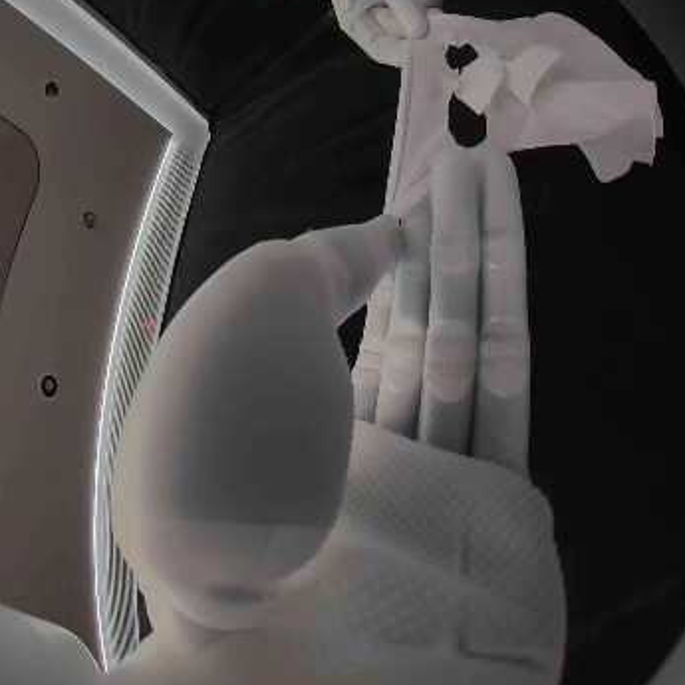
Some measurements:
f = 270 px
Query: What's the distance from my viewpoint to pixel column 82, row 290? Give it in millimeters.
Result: 817 mm.
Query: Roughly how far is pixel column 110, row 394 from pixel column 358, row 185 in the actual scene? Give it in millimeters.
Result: 1281 mm.
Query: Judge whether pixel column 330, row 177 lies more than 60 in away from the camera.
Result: No.
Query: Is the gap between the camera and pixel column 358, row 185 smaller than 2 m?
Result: Yes.
